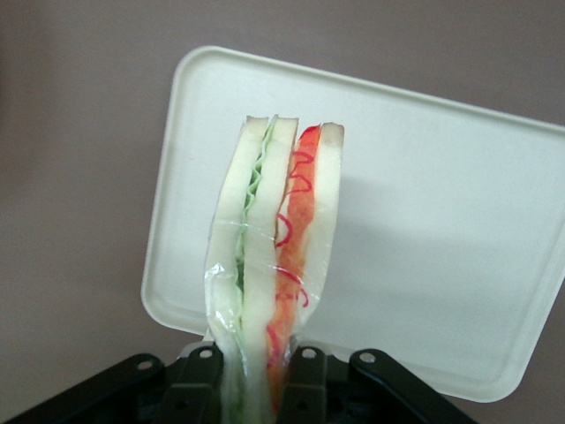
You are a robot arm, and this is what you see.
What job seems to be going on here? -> The gripper seems to be picking up a sandwich from the tray or placing it there.
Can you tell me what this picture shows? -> A black gripper holds a clear-wrapped sandwich with green and red-orange fillings above a white tray on a grey-brown surface.
Which lies at a shorter distance from the camera: the point at x=301, y=130 or the sandwich located at x=273, y=255? Answer in JSON. -> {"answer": "sandwich located at x=273, y=255"}
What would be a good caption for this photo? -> A wrapped sandwich in a gripper's grasp over a white tray.
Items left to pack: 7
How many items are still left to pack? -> 7 items
Estimate how far from the lens the point at x=486, y=397 is. (in mm) Answer in JSON. -> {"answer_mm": 343}
